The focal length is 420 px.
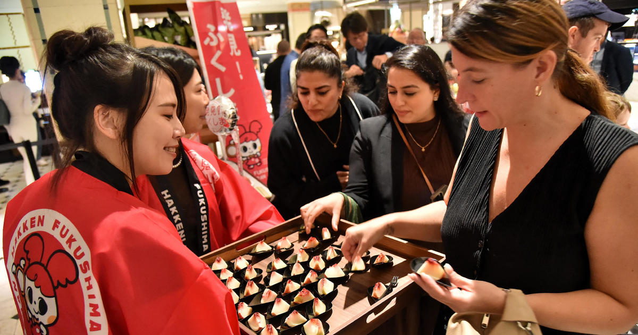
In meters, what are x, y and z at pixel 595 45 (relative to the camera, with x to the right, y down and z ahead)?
(1.63, -0.72, 2.45)

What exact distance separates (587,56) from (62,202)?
2.75 metres

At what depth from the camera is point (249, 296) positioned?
122 centimetres

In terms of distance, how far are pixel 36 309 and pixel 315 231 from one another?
0.91 m

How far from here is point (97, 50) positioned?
100 centimetres

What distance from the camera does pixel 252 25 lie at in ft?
38.8

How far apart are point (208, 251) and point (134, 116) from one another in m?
0.79

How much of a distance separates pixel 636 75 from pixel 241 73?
325 cm

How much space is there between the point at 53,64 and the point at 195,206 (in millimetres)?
750

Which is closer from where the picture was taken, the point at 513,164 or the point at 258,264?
the point at 513,164

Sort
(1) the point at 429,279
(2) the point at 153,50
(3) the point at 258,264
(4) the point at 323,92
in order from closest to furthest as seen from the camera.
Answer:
(1) the point at 429,279 → (3) the point at 258,264 → (2) the point at 153,50 → (4) the point at 323,92

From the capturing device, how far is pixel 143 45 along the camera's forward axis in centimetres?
300

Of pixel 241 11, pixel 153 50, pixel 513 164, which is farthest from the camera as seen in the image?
pixel 241 11

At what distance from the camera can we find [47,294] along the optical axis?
894 millimetres

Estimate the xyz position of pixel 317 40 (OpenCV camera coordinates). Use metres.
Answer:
(-0.01, -0.78, 2.55)

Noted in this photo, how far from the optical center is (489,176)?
1082 millimetres

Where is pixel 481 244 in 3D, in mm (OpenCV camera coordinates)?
(405, 191, 1031)

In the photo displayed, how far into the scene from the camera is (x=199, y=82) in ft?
6.29

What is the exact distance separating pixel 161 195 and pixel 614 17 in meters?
2.60

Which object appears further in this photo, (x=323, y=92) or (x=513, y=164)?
(x=323, y=92)

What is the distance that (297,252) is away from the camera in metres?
1.47

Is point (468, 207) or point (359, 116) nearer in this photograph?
point (468, 207)

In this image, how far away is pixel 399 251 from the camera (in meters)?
1.35
